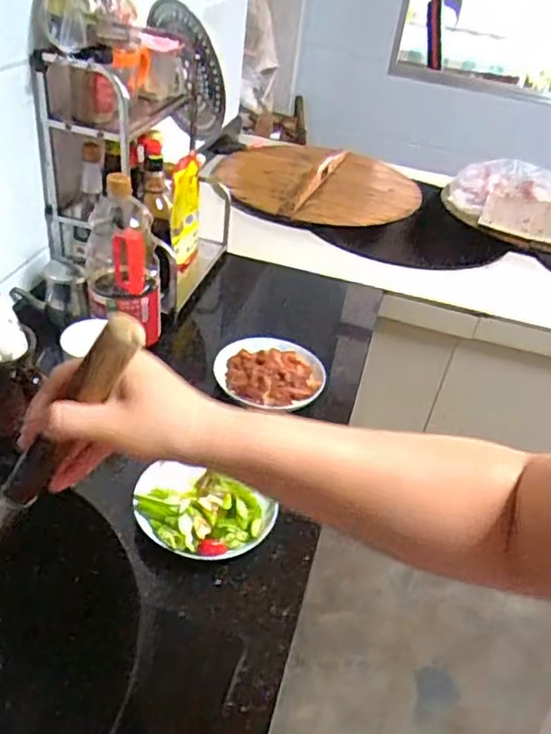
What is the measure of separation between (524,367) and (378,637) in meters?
0.720

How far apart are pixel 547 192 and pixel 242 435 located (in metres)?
1.612

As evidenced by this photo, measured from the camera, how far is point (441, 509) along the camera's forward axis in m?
0.418

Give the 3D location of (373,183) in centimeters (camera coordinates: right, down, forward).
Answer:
(27.0, -50.9, 176.5)

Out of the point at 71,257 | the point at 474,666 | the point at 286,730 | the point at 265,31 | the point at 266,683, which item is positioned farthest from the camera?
the point at 265,31

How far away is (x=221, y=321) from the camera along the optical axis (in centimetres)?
153.1

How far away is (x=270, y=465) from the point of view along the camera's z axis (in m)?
0.407

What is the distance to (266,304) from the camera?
1.467 m

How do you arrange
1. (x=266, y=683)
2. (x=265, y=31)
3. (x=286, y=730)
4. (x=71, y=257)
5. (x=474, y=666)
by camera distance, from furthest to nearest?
1. (x=265, y=31)
2. (x=474, y=666)
3. (x=286, y=730)
4. (x=71, y=257)
5. (x=266, y=683)

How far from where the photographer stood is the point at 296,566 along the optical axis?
2.477 feet

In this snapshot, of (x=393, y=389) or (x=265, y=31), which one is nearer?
(x=393, y=389)

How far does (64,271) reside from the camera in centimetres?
104.6

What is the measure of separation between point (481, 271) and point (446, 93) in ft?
4.491

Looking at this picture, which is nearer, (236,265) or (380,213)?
(236,265)

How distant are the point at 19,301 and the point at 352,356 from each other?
2.480 feet

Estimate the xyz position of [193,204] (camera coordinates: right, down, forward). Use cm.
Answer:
(-16.4, -32.4, 127.2)

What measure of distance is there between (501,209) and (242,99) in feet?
4.156

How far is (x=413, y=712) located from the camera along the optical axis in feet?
4.759

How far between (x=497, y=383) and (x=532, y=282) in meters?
0.257

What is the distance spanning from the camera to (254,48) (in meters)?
2.322

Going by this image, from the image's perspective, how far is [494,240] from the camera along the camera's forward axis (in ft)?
5.344

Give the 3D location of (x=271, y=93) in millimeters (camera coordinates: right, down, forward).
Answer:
(-17, -1126, 2633)
